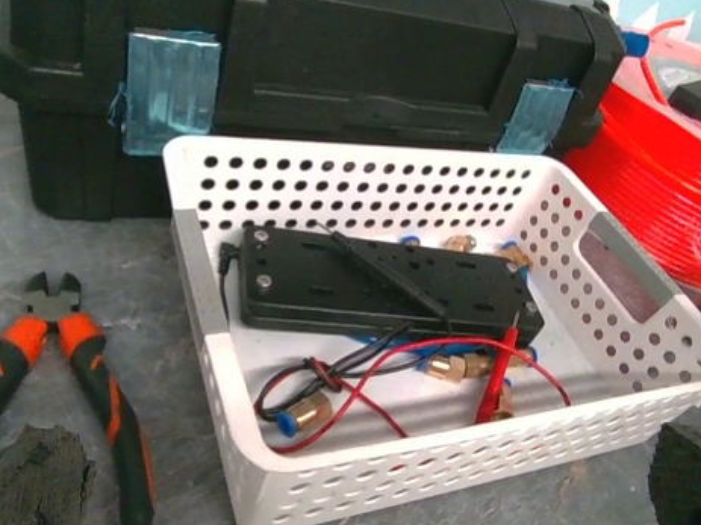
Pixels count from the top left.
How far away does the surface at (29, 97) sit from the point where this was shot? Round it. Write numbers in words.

thirty-one centimetres

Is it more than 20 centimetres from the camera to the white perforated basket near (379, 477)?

yes

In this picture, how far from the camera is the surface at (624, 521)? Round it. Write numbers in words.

thirty-three centimetres

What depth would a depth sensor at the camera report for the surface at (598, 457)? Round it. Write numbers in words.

thirty-six centimetres

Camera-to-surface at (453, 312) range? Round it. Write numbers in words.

thirty-eight centimetres

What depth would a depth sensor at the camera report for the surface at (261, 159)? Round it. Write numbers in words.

thirty-eight centimetres

